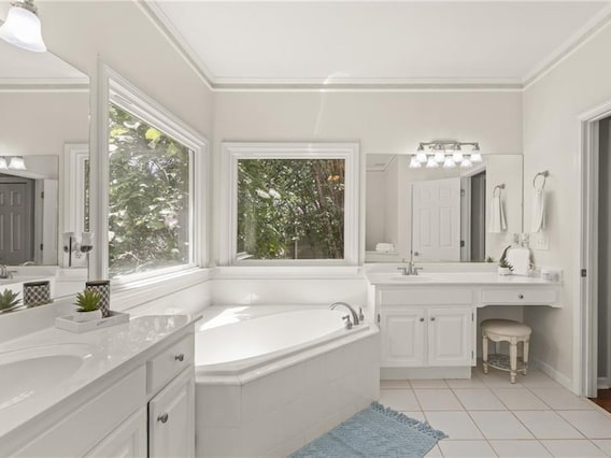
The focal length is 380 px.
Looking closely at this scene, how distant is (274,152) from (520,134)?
2.32 m

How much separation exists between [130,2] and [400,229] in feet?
8.86

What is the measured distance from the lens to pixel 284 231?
12.2 ft

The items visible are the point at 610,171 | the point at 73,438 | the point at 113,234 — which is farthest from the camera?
the point at 610,171

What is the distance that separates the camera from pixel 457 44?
2.87 metres

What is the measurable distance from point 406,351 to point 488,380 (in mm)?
729

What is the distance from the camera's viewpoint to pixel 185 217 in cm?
330

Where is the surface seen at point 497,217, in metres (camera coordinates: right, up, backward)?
(1.80, 0.11, -3.54)

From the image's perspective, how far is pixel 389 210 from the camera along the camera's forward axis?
11.8 ft

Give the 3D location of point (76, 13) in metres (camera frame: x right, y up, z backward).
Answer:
(-1.06, 1.00, -1.79)

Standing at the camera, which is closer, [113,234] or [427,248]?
[113,234]

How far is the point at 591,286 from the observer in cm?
273

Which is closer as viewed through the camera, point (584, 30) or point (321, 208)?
point (584, 30)

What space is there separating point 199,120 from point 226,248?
118 centimetres

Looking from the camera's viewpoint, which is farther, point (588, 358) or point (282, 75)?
point (282, 75)

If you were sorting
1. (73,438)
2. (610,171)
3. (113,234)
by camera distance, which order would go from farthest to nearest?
(610,171) > (113,234) > (73,438)

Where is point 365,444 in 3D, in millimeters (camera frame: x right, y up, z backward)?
(337, -1214, -2134)

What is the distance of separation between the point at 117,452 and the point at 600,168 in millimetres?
3532

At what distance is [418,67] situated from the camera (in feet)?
10.8

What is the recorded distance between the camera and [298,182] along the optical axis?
371 cm

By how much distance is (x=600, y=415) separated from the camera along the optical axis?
97.7 inches

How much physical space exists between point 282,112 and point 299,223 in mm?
1061

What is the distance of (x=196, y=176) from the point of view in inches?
134
